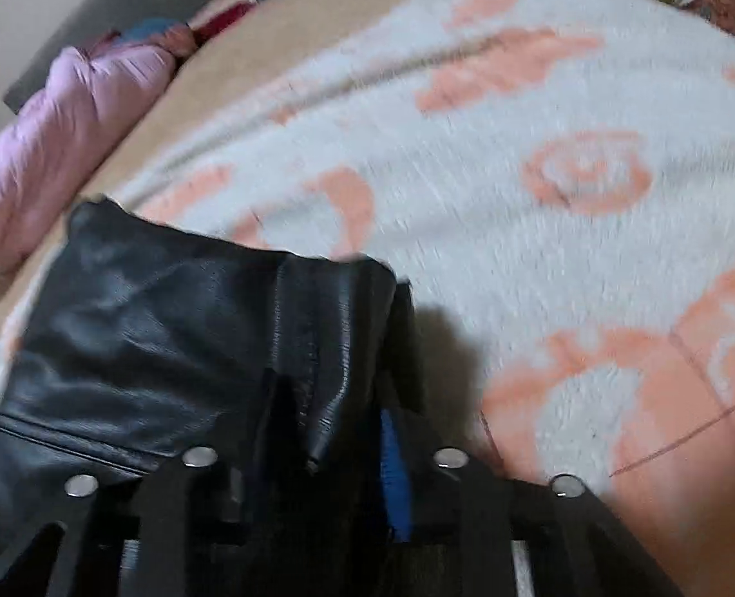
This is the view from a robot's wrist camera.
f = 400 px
less depth (the garment at (149, 339) vs the surface at (529, 244)) - The garment at (149, 339).
viewer distance to the surface at (238, 474) - 7.4 centimeters.
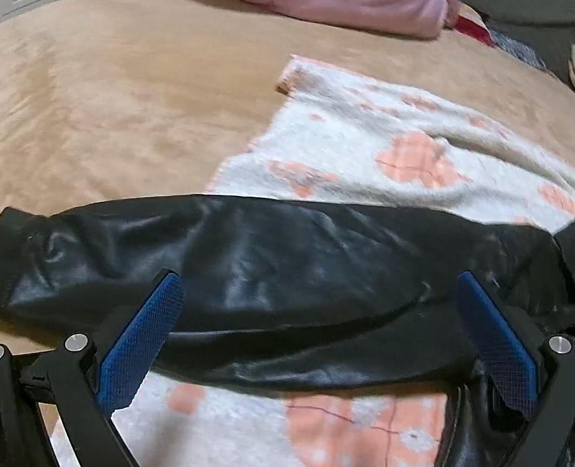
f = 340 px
less depth (the tan bed cover at (72, 97) vs the surface at (197, 363)) - The surface at (197, 363).
viewer distance to the surface at (541, 18) - 115.3 centimeters.
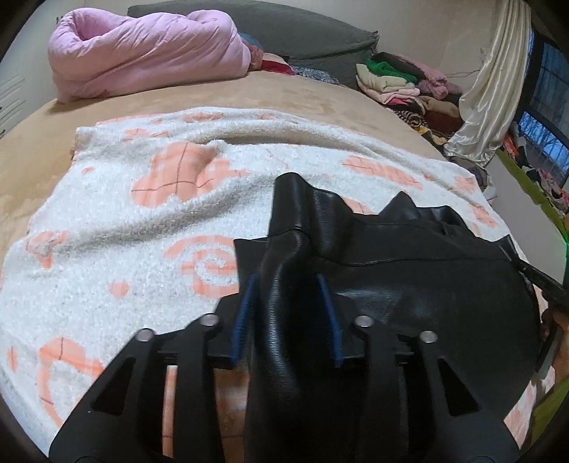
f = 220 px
less depth (the tan bed at (248, 93) vs the surface at (258, 179)) - The surface at (258, 179).
viewer distance to the surface at (380, 110) - 98.5 centimeters.
